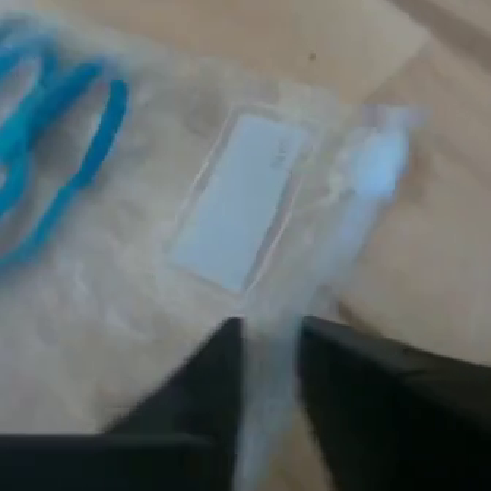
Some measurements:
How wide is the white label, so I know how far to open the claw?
~2 centimeters.
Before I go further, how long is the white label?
~5 centimeters.
